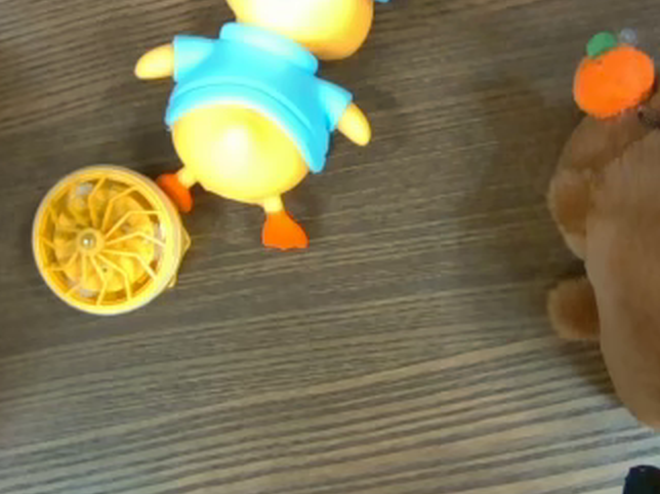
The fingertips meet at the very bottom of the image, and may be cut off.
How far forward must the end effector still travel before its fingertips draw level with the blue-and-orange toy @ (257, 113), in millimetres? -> 125
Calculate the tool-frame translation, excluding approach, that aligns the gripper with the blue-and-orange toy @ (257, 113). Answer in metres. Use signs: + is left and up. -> [0.015, 0.024]
